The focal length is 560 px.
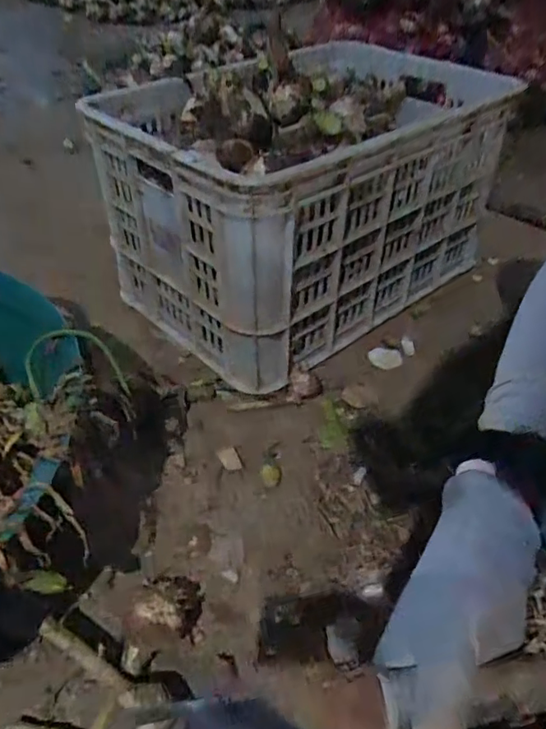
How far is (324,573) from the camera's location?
0.54 metres

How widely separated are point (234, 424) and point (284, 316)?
0.14 meters

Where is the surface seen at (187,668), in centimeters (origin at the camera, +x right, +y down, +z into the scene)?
(-7.3, 25.6, 47.5)

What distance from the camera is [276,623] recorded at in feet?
1.66

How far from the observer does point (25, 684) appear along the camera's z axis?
472 mm

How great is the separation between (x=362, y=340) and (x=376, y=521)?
0.977ft

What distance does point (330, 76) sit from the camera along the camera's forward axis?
812 mm

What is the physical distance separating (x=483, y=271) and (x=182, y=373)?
0.50m

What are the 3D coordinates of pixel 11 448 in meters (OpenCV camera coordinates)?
(-0.221, 0.071, 0.475)

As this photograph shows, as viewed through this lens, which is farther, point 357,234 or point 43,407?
point 357,234

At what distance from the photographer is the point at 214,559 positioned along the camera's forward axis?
0.55m

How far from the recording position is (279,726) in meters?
0.24

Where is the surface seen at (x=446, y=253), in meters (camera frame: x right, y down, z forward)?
(0.260, -0.167, 0.843)

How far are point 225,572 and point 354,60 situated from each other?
0.73m

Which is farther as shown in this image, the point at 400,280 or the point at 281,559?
the point at 400,280

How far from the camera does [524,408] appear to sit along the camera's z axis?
0.32 metres

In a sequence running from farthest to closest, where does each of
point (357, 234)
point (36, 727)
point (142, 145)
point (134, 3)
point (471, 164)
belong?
point (134, 3) → point (471, 164) → point (357, 234) → point (142, 145) → point (36, 727)

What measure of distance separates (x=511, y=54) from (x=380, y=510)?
1167 mm

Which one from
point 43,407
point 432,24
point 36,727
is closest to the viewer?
point 36,727

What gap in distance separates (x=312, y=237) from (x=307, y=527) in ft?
1.00

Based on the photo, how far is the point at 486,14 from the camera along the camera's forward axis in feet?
3.92

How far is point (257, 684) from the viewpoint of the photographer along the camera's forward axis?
46.6cm

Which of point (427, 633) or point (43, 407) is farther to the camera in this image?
point (43, 407)
